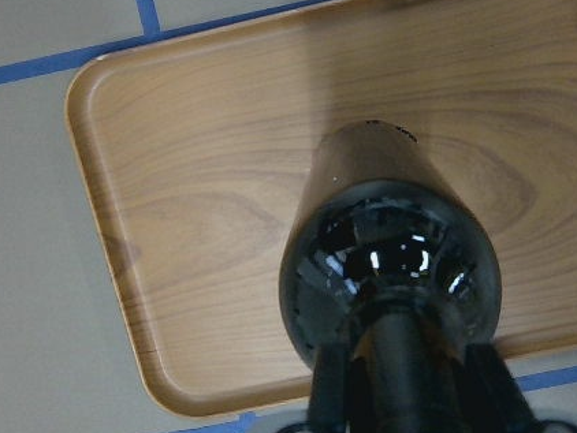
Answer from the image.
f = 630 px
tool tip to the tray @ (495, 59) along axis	205 millimetres
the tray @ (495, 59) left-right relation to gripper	right
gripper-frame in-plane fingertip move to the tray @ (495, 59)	right: 65 millimetres, then up: 91 millimetres
